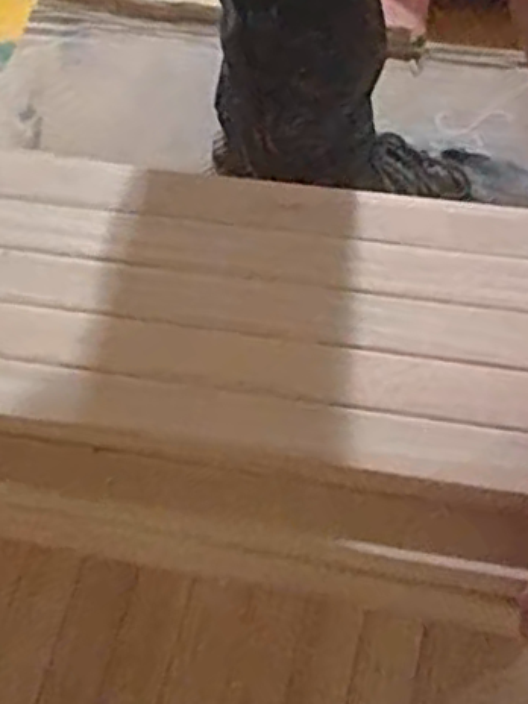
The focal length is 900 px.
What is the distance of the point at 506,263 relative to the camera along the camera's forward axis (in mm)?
424

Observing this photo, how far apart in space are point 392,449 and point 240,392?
0.072 metres

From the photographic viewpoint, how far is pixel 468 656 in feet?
1.372

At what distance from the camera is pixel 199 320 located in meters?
0.419

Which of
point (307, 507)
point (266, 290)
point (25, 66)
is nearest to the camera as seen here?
point (307, 507)

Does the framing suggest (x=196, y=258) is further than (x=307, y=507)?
Yes

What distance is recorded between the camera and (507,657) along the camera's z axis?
0.415 meters

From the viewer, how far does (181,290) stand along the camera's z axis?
0.429 metres

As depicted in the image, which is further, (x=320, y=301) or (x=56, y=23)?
(x=56, y=23)

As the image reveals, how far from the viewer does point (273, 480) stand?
38.7 cm

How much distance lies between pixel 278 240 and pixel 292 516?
13.6 centimetres

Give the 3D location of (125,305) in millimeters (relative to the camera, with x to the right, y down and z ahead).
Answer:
(-65, -21, 426)

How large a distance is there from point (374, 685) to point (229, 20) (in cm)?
36.3

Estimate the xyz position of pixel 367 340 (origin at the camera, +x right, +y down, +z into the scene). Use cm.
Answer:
(4.7, -0.5, 40.8)

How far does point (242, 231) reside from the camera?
0.446 m

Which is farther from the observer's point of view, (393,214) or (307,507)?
(393,214)

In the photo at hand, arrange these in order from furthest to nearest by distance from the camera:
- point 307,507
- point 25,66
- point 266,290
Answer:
point 25,66, point 266,290, point 307,507

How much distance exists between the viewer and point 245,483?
0.388 meters

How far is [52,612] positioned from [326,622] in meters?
0.141

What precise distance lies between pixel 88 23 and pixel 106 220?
46.9 cm

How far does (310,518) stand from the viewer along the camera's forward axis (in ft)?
1.265

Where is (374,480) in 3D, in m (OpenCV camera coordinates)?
(0.047, 0.055, 0.383)

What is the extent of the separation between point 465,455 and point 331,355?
0.243 ft
